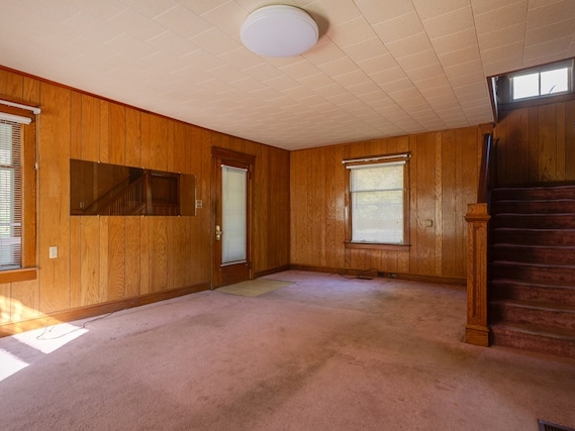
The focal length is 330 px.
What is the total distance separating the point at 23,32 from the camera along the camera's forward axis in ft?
8.02

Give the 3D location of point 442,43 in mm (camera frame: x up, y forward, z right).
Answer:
(1430, 2747, 1284)

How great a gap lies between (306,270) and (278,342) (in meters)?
3.96

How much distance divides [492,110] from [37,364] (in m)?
5.80

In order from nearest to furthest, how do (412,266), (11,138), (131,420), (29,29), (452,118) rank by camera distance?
(131,420) → (29,29) → (11,138) → (452,118) → (412,266)

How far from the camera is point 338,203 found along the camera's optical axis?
6.52 metres

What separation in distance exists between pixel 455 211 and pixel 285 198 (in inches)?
127

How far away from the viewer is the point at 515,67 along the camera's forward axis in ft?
10.4

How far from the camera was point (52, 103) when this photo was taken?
11.1 ft

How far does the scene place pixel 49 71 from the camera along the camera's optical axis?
122 inches

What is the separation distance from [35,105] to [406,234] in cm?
553

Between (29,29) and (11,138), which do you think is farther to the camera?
(11,138)

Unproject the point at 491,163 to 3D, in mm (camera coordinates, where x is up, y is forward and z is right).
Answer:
(748, 4709, 2895)

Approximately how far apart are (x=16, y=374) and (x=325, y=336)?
2476mm

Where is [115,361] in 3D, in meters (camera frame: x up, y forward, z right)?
(-1.16, 2.54, -1.36)

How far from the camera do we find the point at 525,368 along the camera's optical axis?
8.24 ft

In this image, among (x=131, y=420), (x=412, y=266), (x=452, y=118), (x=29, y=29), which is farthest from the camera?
(x=412, y=266)

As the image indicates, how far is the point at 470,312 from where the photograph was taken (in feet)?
9.78

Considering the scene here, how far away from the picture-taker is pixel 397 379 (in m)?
2.33

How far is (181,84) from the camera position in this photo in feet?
11.4

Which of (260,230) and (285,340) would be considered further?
(260,230)

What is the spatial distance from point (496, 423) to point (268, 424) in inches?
50.1

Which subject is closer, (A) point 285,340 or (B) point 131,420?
(B) point 131,420
